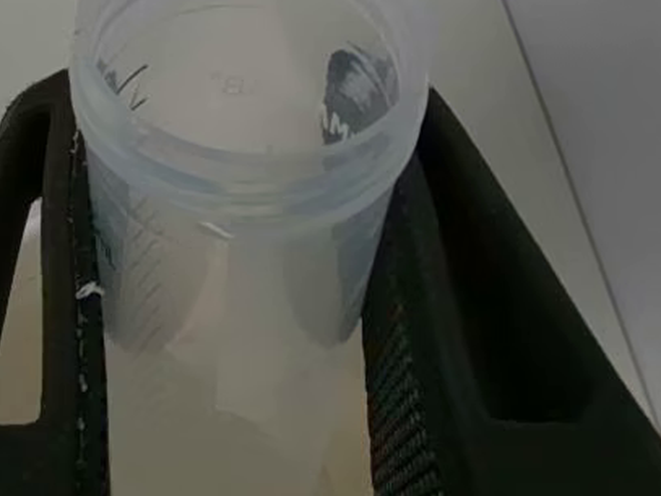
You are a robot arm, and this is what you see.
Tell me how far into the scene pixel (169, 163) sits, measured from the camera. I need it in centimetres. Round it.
9 cm
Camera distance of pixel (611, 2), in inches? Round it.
9 in
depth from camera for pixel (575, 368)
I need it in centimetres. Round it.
9 cm
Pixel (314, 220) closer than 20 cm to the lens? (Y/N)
Y
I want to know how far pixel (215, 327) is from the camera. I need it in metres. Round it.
0.11 m
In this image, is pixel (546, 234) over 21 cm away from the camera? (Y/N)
Y
